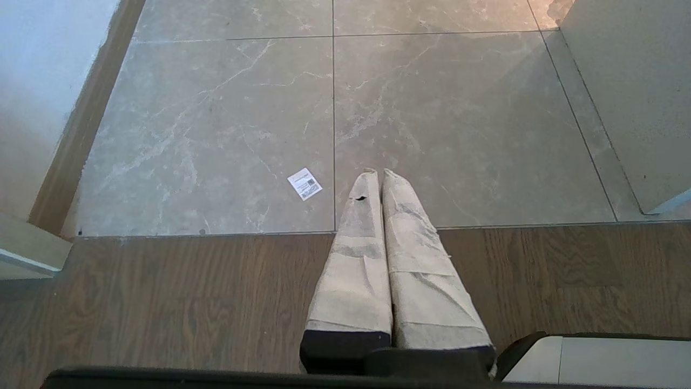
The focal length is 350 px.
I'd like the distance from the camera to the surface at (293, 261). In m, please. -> 0.72
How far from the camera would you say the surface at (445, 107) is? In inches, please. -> 35
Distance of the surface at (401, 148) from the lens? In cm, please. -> 84
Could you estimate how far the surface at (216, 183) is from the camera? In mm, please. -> 802
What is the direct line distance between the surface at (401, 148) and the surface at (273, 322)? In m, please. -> 0.48
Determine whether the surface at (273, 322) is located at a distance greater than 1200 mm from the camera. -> No
